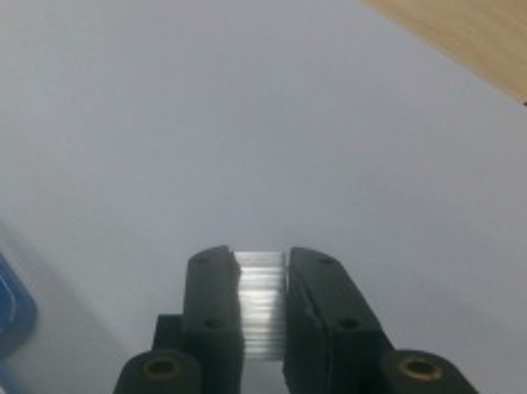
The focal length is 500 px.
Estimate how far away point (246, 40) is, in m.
0.194
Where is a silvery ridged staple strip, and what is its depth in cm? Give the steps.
Position in the image: (264, 264)
Opposite edges: (261, 253), (261, 358)
Span in pixels = 358 - 253 = 105 px
Physical span ≈ 2.1 cm
Depth = focal length · physical span / span in pixels = 500 · 2.1 / 105 = 10.0 cm
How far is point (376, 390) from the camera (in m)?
0.067
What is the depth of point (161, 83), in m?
0.187
